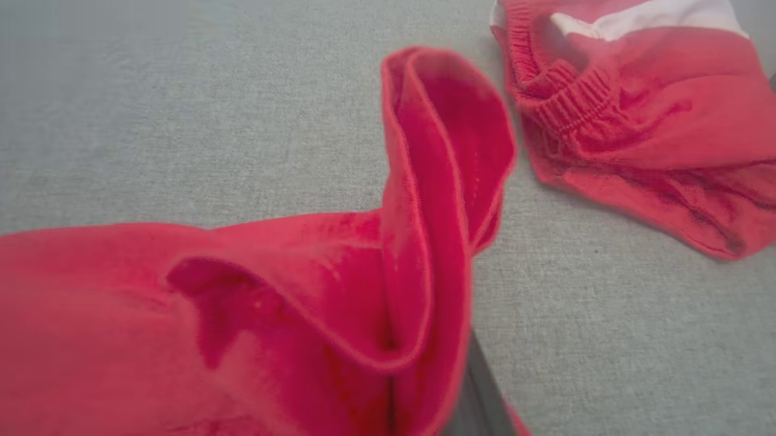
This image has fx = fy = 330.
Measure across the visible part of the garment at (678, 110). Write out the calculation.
Actual span ≈ 12.4 cm
Endpoints: (529, 154), (767, 85)
Span in the image = √((767 − 529)² + (154 − 85)²) = 248 px
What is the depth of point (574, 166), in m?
0.15
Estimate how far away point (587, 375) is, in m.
0.12
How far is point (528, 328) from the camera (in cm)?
13.2
